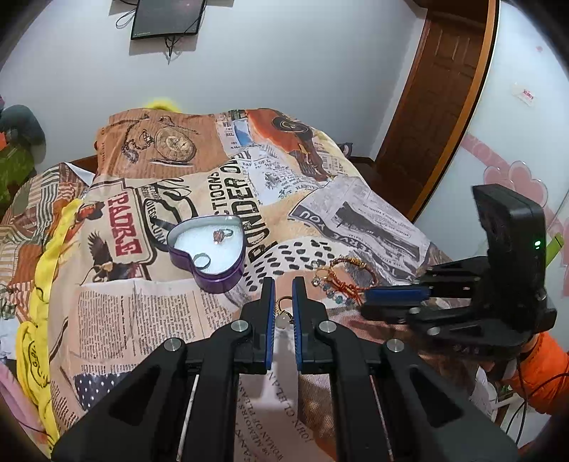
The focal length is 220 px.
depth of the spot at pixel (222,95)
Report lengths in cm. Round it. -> Depth: 120 centimetres.
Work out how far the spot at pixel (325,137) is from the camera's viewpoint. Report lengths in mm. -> Looks like 774 millimetres.
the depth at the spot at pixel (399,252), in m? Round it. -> About 0.32 metres from the camera.
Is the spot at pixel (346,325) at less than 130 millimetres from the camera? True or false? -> false
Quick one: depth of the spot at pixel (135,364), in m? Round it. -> Its depth is about 0.14 metres.
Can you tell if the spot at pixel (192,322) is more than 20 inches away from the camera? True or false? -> false
